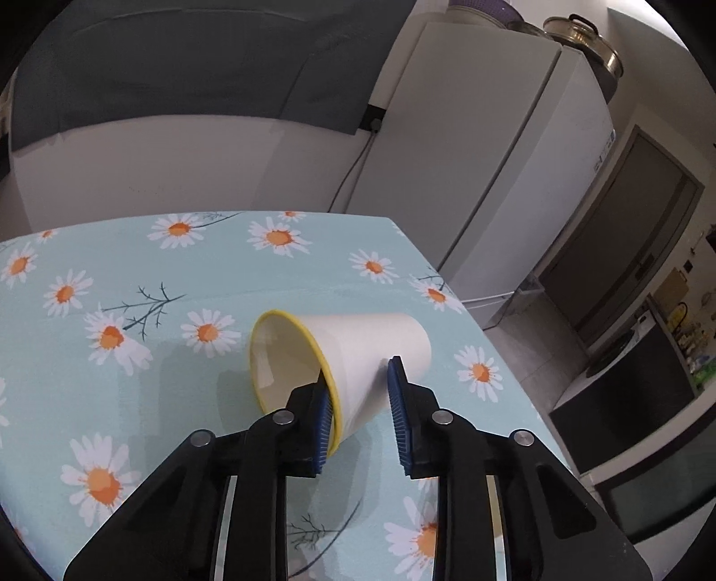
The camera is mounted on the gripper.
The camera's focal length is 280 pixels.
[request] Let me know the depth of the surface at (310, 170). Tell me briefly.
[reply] The distance between the lens and the surface at (310, 170) is 79.0cm.
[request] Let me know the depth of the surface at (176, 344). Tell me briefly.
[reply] The distance between the lens and the surface at (176, 344) is 15.2cm.
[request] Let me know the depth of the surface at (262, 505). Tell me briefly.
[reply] The distance between the lens and the surface at (262, 505) is 4.6cm.
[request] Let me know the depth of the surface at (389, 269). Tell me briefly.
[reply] The distance between the lens and the surface at (389, 269) is 30.0cm.
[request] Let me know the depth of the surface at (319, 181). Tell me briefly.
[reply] The distance between the lens and the surface at (319, 181) is 83.4cm.
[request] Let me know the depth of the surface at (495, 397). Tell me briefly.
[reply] The distance between the lens and the surface at (495, 397) is 22.0cm.
